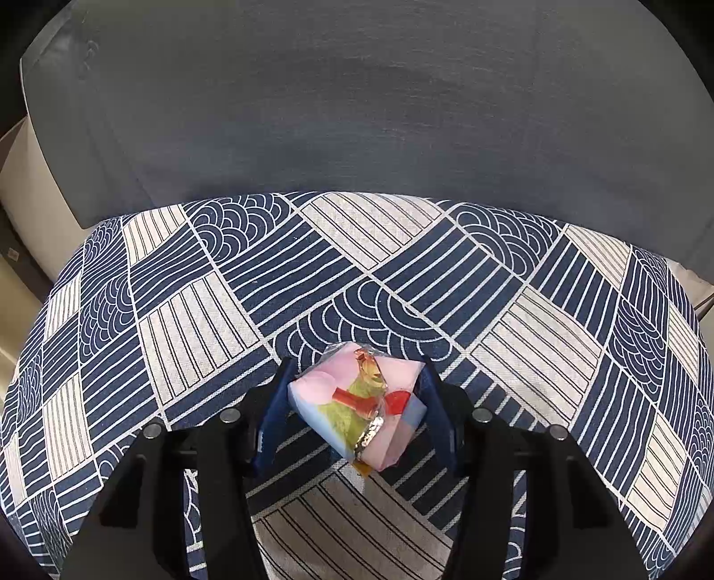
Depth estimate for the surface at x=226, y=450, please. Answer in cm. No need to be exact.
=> About 6 centimeters.
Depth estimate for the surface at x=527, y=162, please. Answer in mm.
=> 153 millimeters or so.
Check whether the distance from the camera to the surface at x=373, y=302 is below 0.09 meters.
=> No.
